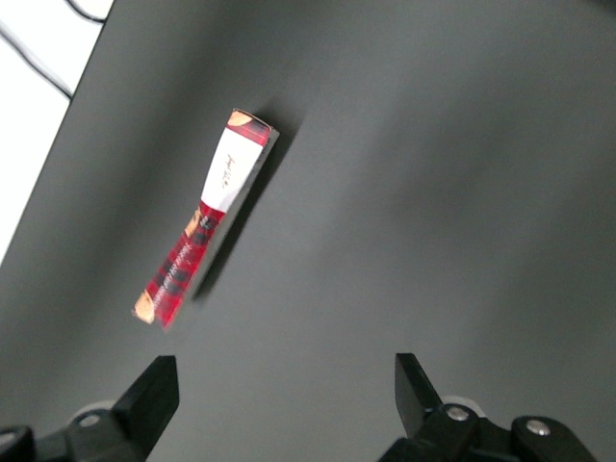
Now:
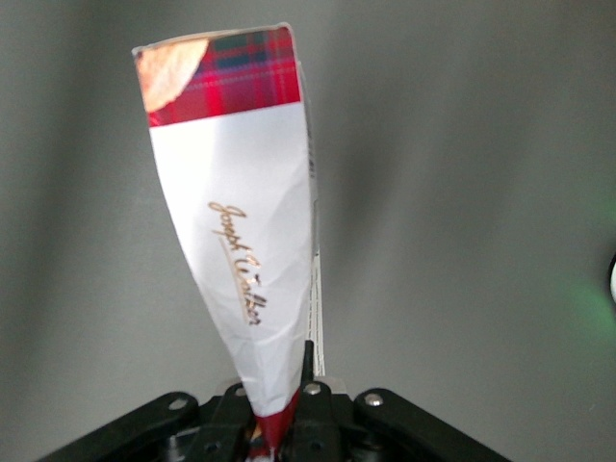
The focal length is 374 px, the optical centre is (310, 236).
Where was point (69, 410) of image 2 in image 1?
[98, 394]
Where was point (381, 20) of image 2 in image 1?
[554, 65]
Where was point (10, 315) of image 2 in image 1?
[72, 282]
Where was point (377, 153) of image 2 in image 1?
[504, 216]
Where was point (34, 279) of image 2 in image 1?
[103, 254]
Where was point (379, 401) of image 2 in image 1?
on the gripper
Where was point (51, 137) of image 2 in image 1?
[160, 116]
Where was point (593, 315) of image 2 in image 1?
out of view
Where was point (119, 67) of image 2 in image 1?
[247, 60]
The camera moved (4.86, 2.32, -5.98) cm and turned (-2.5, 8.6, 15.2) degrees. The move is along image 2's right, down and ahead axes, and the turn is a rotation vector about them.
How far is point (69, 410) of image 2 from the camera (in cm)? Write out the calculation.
In image 1: (98, 394)
Lens distortion: small
With the camera's turn undone = (98, 394) rotated by (2.5, -8.6, -15.2) degrees = (76, 450)
Parallax in y = 450 - 410 = 40 px
Pixels from centre = 450 - 236 = 214 px
Depth = (focal length · move down - pixels from centre · move ahead) / parallax = (374 · 2.32 - 214 · (-5.98)) / 40 = (867.68 - (-1279.72)) / 40 = 2147.4 / 40 = 53.7 cm
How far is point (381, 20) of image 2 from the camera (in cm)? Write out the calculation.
In image 1: (554, 65)
Lens distortion: small
With the camera's turn undone = (554, 65) rotated by (2.5, -8.6, -15.2) degrees = (435, 10)
Parallax in x = 435 - 381 = 54 px
Pixels from centre = 435 - 310 = 125 px
Depth = (focal length · move right - pixels from centre · move ahead) / parallax = (374 · 4.86 - 125 · (-5.98)) / 54 = (1817.64 - (-747.5)) / 54 = 2565.14 / 54 = 47.5 cm
